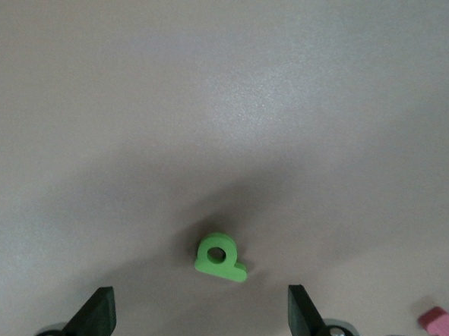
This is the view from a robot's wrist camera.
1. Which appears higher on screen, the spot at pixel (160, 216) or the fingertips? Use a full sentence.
The spot at pixel (160, 216) is higher in the picture.
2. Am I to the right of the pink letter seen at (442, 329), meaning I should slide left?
Nope
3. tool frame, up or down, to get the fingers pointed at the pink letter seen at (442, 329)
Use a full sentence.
To aim directly at the pink letter seen at (442, 329), the end effector must shift, in its own frame, down.
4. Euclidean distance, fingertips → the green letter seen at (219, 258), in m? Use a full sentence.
Measured at the fingertips, my distance to the green letter seen at (219, 258) is 0.026 metres.
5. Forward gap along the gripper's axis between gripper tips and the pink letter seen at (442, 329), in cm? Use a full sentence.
In the gripper's forward direction, the gap from the tips to the pink letter seen at (442, 329) measures 1.3 centimetres.
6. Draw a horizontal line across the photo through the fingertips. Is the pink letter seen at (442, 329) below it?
Yep.
